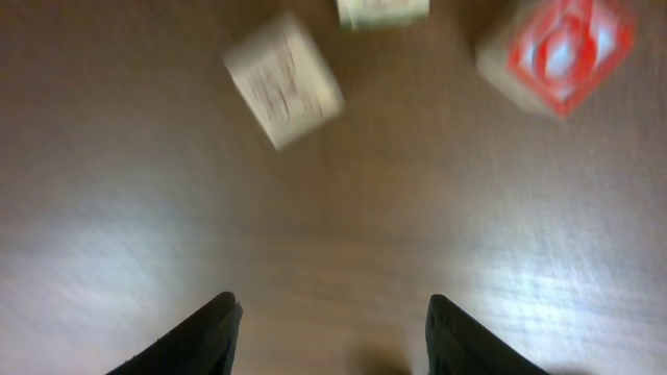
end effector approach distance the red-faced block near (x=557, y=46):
48 millimeters.
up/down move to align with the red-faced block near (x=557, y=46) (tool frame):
Up 67 millimeters.
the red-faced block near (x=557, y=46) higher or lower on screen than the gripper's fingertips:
Higher.
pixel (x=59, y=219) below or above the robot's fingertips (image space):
Above.
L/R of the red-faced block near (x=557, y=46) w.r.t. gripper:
Right.
